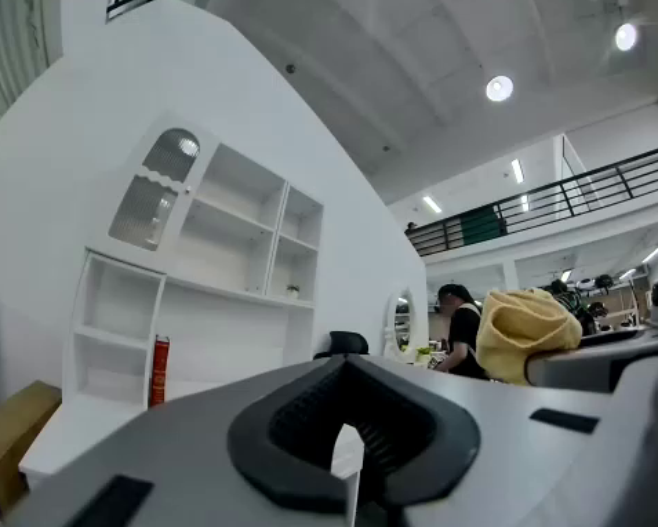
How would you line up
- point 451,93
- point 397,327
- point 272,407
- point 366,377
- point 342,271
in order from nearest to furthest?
point 272,407 → point 366,377 → point 342,271 → point 397,327 → point 451,93

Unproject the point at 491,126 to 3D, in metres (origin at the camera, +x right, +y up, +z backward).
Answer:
(3.502, 2.936, -3.178)

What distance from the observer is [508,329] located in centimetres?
13.4

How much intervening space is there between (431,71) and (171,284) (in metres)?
4.80

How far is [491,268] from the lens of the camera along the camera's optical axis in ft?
11.12

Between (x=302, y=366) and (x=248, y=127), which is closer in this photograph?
(x=302, y=366)

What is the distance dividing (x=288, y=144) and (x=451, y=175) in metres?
3.88

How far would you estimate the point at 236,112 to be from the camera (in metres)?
1.16

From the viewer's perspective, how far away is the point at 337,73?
2.89 meters

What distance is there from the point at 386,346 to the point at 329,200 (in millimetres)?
1319

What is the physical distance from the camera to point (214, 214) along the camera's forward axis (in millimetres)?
854

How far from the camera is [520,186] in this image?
10.644 feet

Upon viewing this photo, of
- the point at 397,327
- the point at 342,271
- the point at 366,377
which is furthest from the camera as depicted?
the point at 397,327

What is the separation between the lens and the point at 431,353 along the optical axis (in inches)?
72.96

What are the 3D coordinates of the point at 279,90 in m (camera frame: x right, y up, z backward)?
(-0.465, 1.531, -1.481)

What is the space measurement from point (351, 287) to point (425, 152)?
434.2 centimetres

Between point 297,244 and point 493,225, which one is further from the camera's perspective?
point 493,225

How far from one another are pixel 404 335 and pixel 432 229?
3.25 meters

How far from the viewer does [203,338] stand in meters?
0.89

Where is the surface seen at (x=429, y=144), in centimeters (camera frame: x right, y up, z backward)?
(235.8, 280.0, -410.4)

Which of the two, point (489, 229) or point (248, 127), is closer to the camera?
point (248, 127)

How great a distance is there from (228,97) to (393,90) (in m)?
3.47

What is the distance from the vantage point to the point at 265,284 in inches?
35.66
